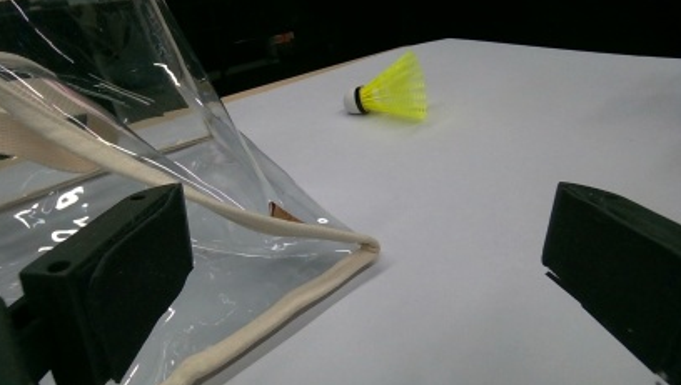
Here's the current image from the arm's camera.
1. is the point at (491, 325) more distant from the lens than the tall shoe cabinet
Not in the image
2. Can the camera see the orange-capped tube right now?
No
